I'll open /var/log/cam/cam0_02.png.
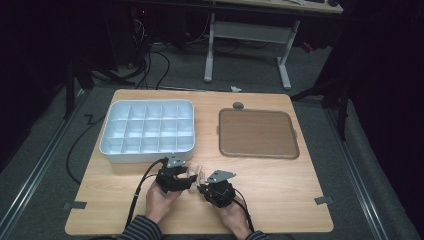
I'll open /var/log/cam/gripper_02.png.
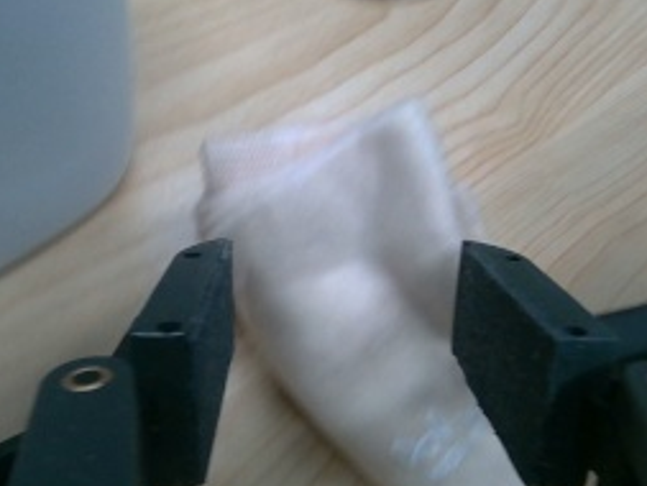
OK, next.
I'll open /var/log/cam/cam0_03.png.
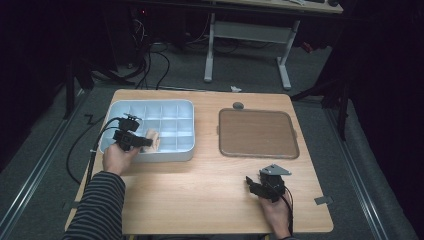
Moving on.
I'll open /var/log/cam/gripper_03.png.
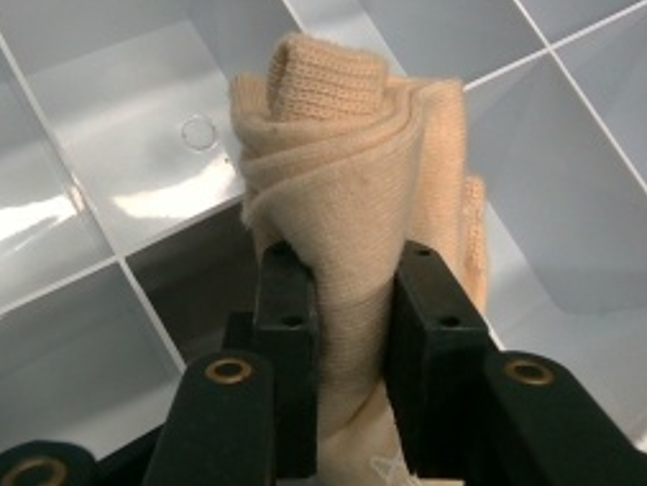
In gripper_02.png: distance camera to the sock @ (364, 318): 4 inches
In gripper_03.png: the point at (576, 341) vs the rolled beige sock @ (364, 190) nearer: the rolled beige sock @ (364, 190)
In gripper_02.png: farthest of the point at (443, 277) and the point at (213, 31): the point at (213, 31)
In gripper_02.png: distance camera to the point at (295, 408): 5 inches
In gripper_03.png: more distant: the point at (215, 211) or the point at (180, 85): the point at (180, 85)
